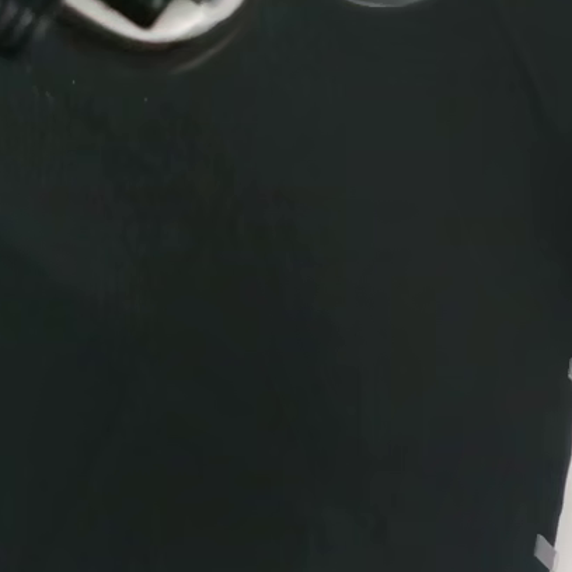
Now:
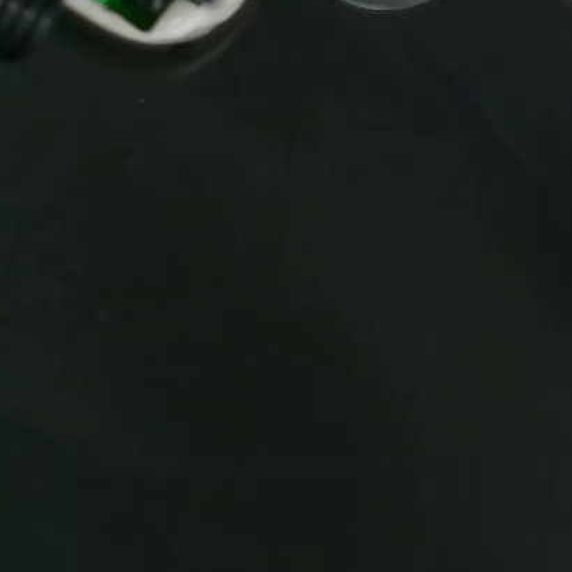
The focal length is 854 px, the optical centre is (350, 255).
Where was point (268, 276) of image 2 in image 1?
[263, 139]
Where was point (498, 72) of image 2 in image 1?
out of view
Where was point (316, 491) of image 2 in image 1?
[271, 359]
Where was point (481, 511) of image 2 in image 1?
[418, 404]
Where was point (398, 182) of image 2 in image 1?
[406, 68]
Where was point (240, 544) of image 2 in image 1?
[192, 396]
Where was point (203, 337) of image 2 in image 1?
[190, 188]
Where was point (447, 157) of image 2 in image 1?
[458, 52]
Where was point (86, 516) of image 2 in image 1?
[49, 343]
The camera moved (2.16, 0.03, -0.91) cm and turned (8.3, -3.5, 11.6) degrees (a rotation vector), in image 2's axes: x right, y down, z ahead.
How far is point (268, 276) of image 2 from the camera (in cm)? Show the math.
In image 1: (263, 139)
Lens distortion: small
Without the rotation = (263, 139) rotated by (-8.3, 3.5, -11.6) degrees = (307, 277)
Shift in x = 307 - 268 = 39 px
Pixels from centre = 307 - 350 = -43 px
Depth = (focal length · move right - pixels from centre · move ahead) / shift = (854 · 2.16 - (-43) · (-0.91)) / 39 = (1844.64 - 39.13) / 39 = 1805.51 / 39 = 46.3 cm
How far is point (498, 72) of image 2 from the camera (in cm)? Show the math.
In image 1: out of view, so can't triangulate
Depth by eye ≈ 77.6 cm
